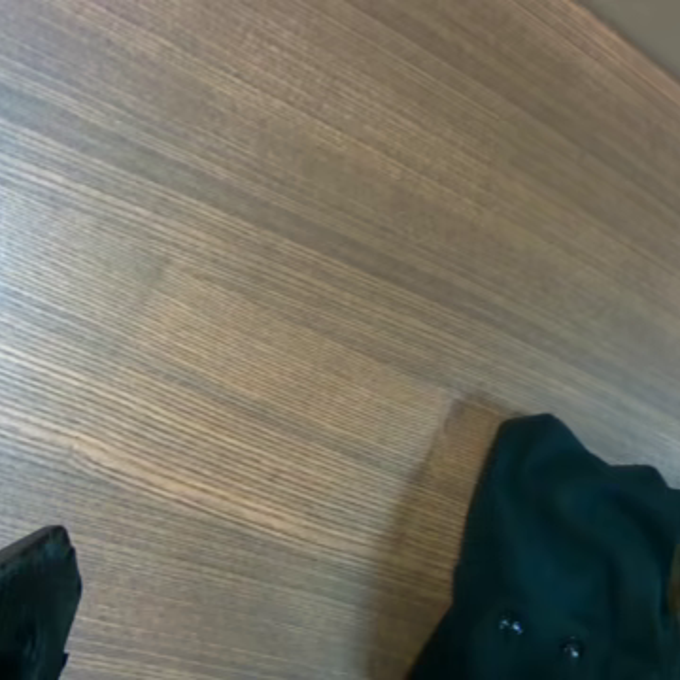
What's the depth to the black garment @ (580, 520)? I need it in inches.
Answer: 13.3in
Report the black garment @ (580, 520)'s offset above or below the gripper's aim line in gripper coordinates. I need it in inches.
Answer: 6.5in down
